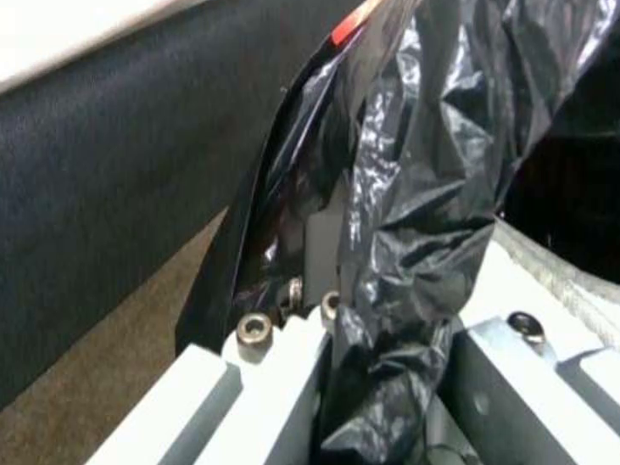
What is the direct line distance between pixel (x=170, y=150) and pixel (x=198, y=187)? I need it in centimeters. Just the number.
4.4

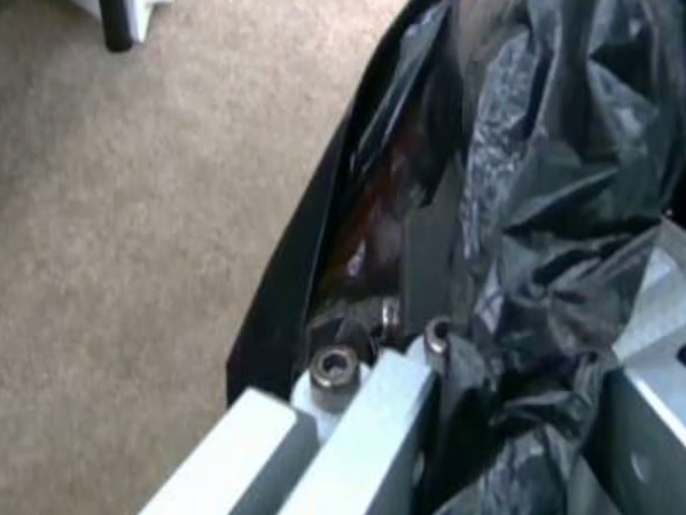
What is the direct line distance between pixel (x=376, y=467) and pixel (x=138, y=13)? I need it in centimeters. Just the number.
59.7

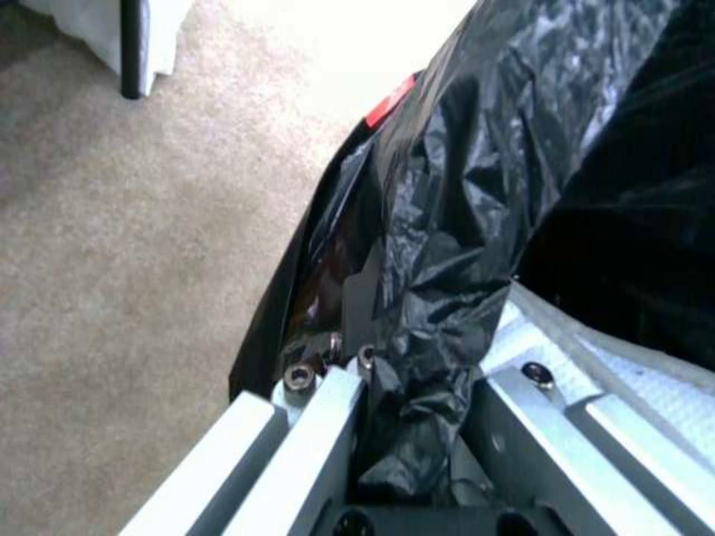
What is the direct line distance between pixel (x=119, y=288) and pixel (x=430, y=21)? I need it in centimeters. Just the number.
126.6

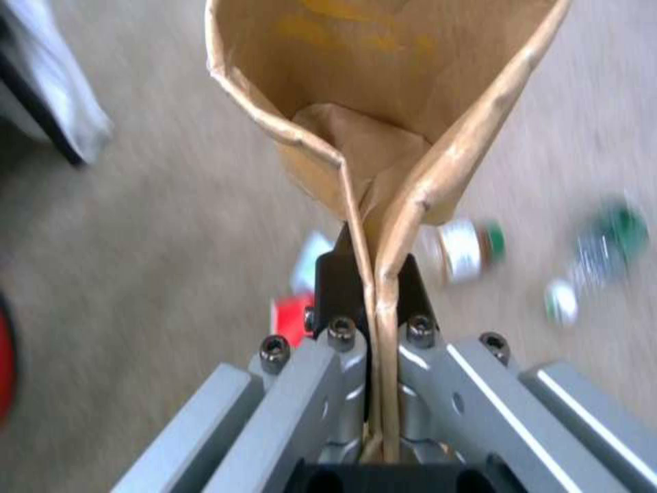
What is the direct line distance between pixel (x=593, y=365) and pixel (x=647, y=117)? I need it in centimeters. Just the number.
39.1

